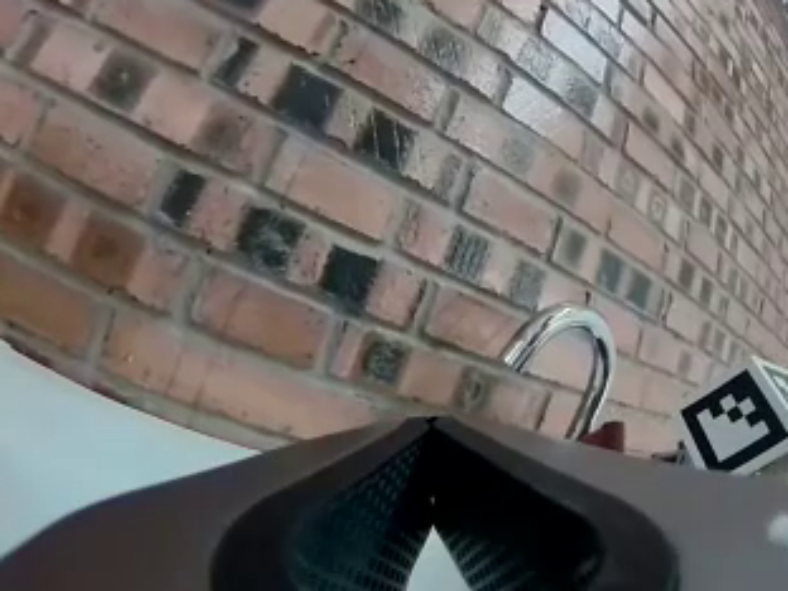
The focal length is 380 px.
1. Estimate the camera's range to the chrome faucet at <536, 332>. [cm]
28.6 centimeters
